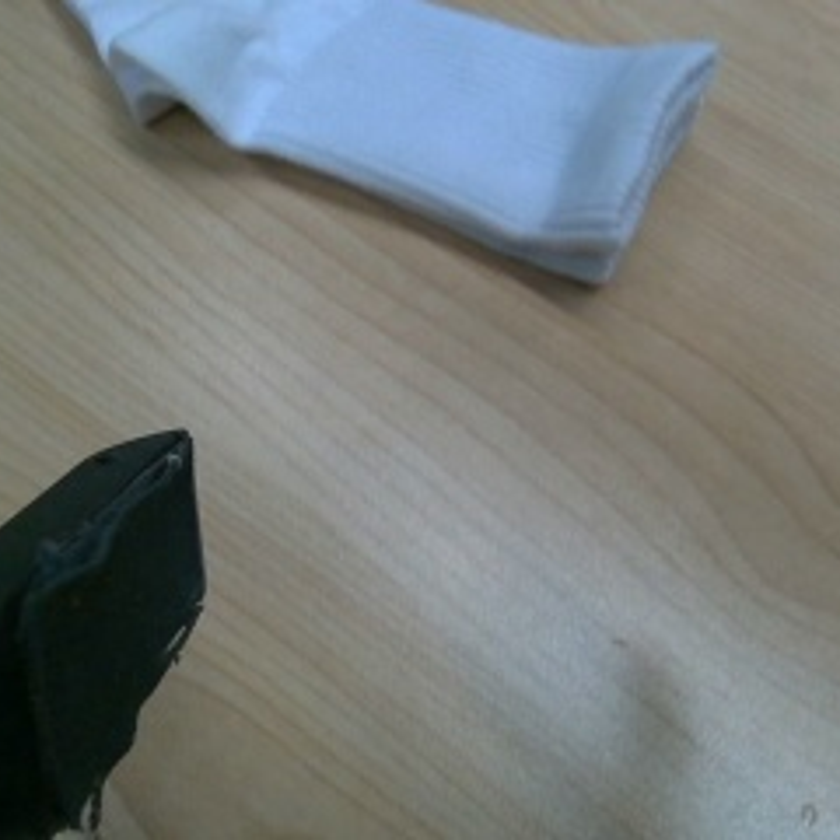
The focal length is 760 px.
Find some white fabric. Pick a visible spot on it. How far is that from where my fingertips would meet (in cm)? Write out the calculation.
Where the fingertips would meet: at (520, 463), depth ≈ 11.2 cm
White fabric: at (509, 131), depth ≈ 19.7 cm
Ahead = object depth - fingertip depth = 19.7 - 11.2 = 8.5 cm
Right of the fingertips ≈ 0.4 cm
Down from the fingertips ≈ -8.1 cm
Total distance = √(ahead² + right² + down²) = √(8.5² + 0.4² + (-8.1)²) = 11.7 cm
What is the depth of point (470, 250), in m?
0.19
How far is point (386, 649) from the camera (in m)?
0.14
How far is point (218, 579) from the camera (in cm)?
15.0
